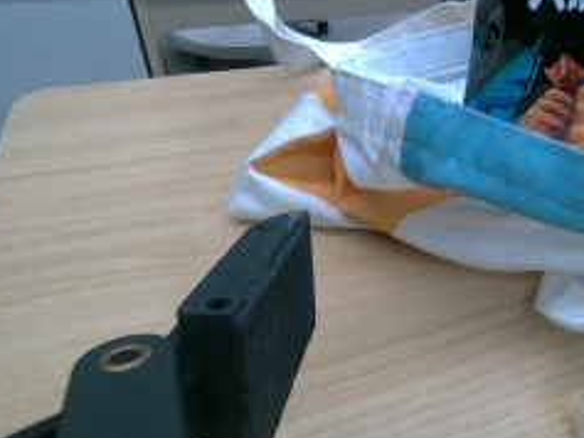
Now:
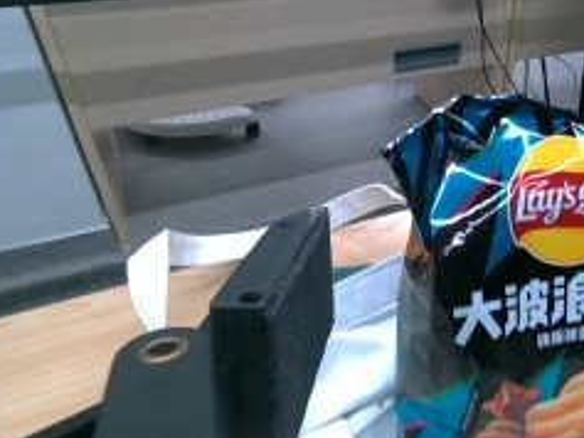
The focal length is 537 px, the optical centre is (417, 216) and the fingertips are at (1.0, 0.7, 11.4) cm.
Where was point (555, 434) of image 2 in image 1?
out of view
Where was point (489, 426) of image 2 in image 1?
[547, 93]
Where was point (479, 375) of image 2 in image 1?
[544, 41]
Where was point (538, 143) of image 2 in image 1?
out of view
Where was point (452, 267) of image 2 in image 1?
out of view
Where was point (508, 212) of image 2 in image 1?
out of view
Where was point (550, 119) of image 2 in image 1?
out of view
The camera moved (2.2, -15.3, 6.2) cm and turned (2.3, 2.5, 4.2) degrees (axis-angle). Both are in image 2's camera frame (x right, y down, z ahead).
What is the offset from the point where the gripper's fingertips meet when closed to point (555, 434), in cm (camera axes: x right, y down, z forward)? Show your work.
Match in image 1: out of view, so can't triangulate
Depth by eye ≈ 25.3 cm
Right of the camera = (x − centre x) × depth ÷ focal length = (555 − 417) × 25.3 ÷ 537 = 6.5 cm
Down from the camera = (y − centre y) × depth ÷ focal length = (434 − 216) × 25.3 ÷ 537 = 10.3 cm
Offset = (right, down, depth) − fingertips = (6.5, 10.3, 25.3) − (1.0, 0.7, 11.4) = (5.5, 9.6, 13.9) cm
If I closed now, would that point be between the fingertips? no
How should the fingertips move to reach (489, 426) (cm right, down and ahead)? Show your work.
Match in image 1: (547, 93)
Lens distortion: small
Without the rotation = (547, 93) rotated by (-2.3, -2.5, -4.2) degrees = (513, 108)
Disparity in y = 108 − 426 = -318 px
Pixels from centre = 108 − 216 = -108 px
Depth = (focal length × move down − pixels from centre × move ahead) ÷ disparity = (537 × (-15.3) − (-108) × 6.2) ÷ (-318) = (-8216.1 − (-669.6)) ÷ (-318) = -7546.5 ÷ (-318) = 23.7 cm
Right of the camera = (x − centre x) × depth ÷ focal length = (489 − 417) × 23.7 ÷ 537 = 3.2 cm
Down from the camera = (y − centre y) × depth ÷ focal length = (426 − 216) × 23.7 ÷ 537 = 9.3 cm
Offset = (right, down, depth) − fingertips = (3.2, 9.3, 23.7) − (1.0, 0.7, 11.4) = (2.2, 8.6, 12.3) cm
If I closed now, would that point be between the fingertips? no
